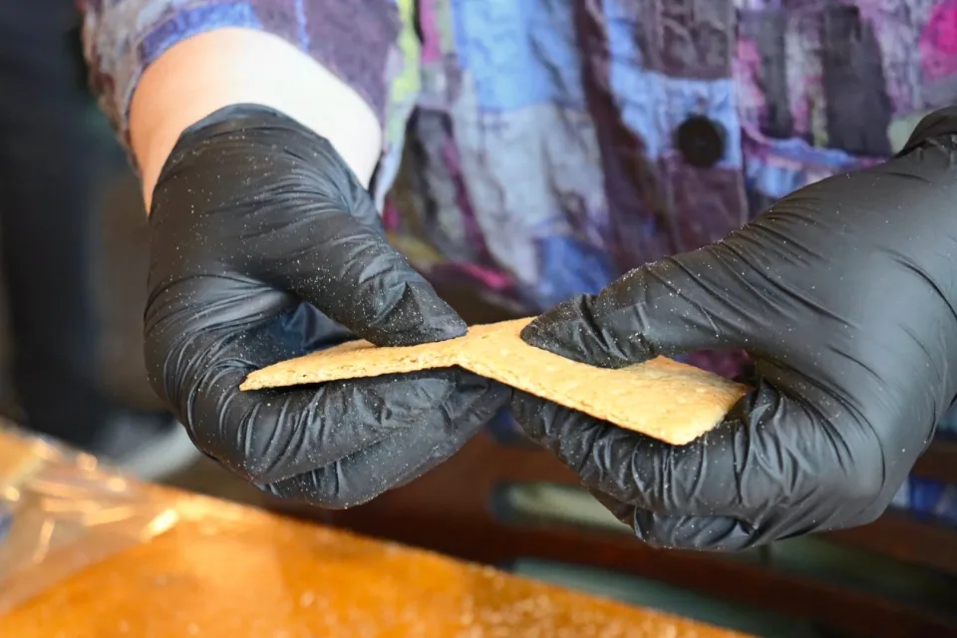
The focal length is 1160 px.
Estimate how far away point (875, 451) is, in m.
0.270
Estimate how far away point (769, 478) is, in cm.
26.9
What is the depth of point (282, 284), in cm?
31.8
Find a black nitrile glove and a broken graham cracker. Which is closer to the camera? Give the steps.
Black nitrile glove: pixel (277, 303), depth: about 32.5 cm
Broken graham cracker: pixel (539, 375), depth: about 28.0 cm
Depths: 28.0 < 32.5
Closer to the camera: broken graham cracker
